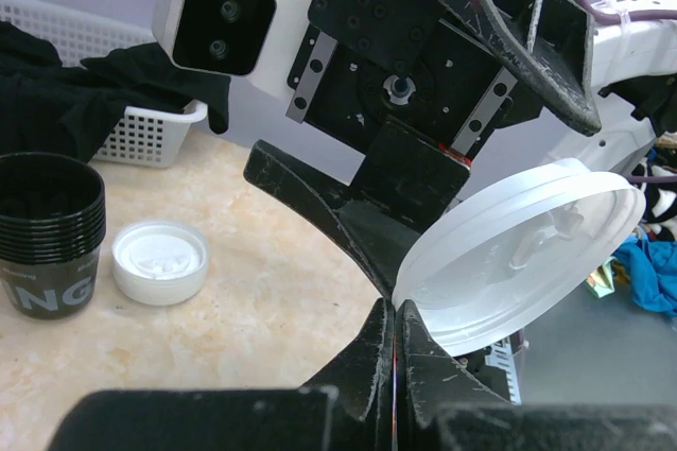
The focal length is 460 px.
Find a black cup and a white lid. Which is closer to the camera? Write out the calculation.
Black cup: at (33, 191), depth ≈ 39.5 cm
White lid: at (161, 259), depth ≈ 48.0 cm
Comparison: 39.5 < 48.0
Closer: black cup
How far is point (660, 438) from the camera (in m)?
0.031
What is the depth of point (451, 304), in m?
0.165
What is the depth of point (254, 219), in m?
0.636
